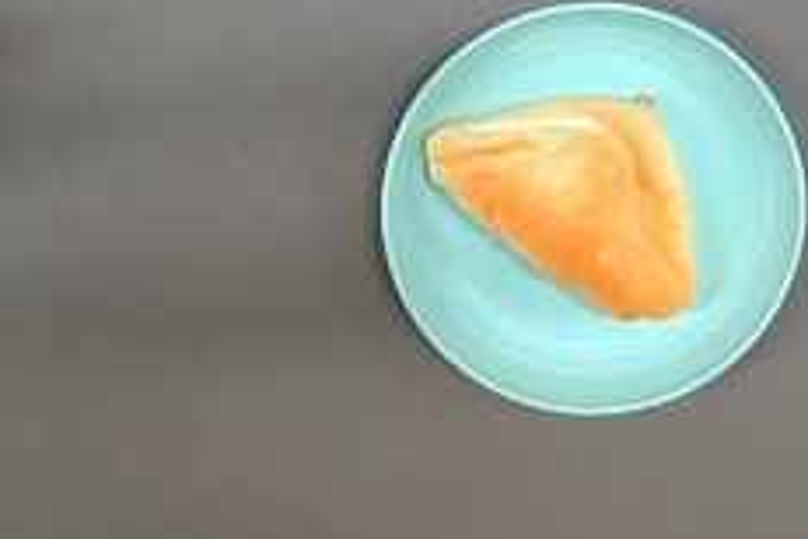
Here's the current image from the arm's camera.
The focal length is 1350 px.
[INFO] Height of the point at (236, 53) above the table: 0.0 in
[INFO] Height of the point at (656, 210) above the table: 1.1 in
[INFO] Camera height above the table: 25.1 in
